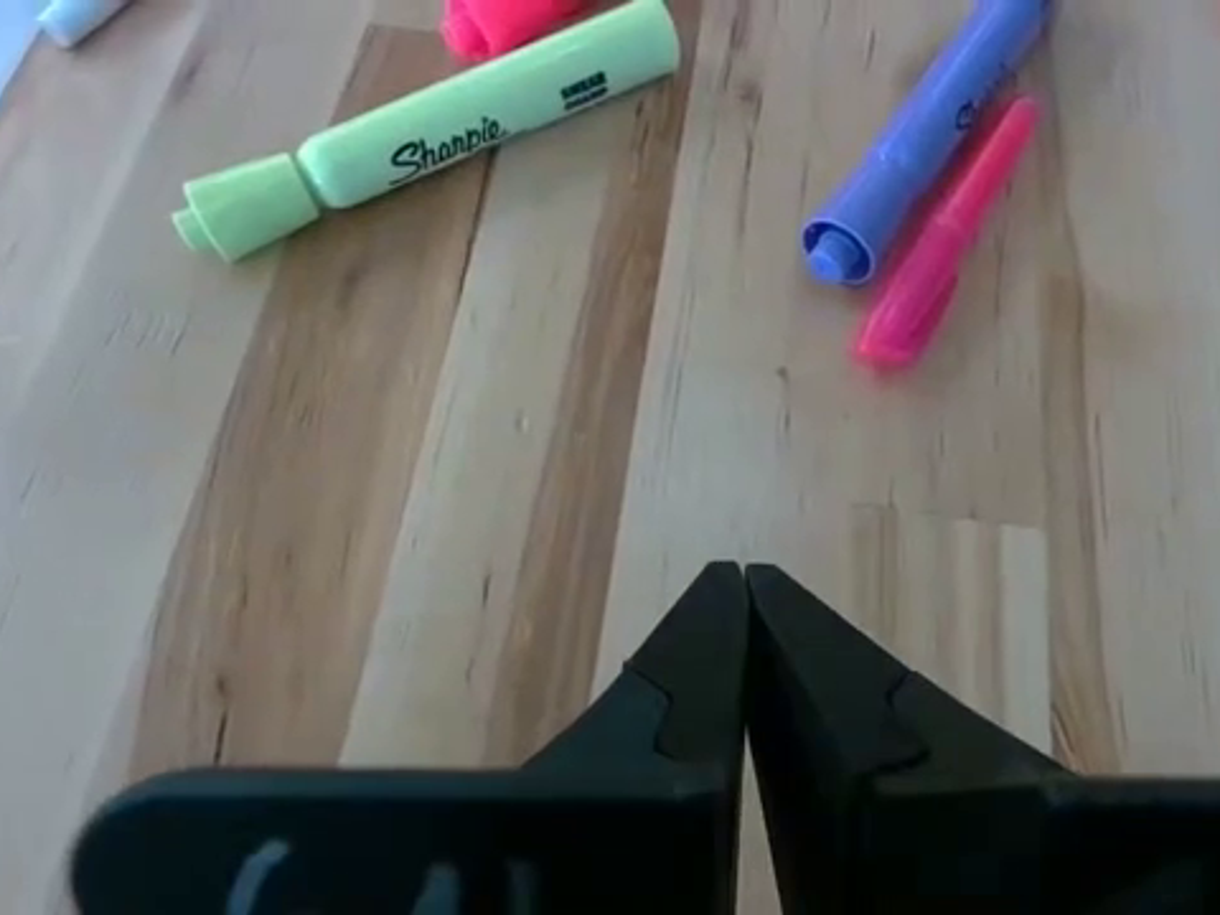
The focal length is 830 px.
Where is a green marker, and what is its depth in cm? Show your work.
Pixel: (252, 202)
Edge pixels: (412, 96), (441, 166)
Apparent span = √((441 − 412)² + (166 − 96)²) = 76 px
True span ≈ 1.6 cm
Depth = focal length × true span / apparent span = 830 × 1.6 / 76 = 17.5 cm
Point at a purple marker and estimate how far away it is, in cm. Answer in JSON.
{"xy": [852, 232], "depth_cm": 17.9}
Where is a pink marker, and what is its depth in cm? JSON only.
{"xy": [913, 301], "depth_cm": 18.0}
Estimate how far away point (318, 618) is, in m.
0.16
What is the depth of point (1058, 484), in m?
0.17
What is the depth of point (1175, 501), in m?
0.17
